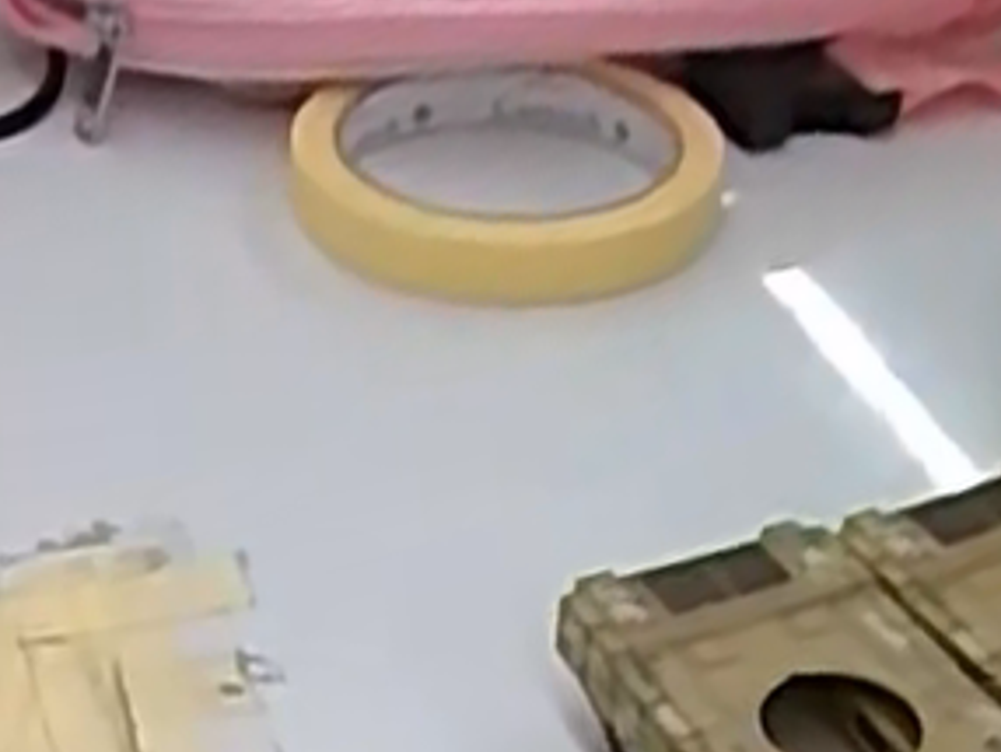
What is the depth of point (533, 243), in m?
0.513
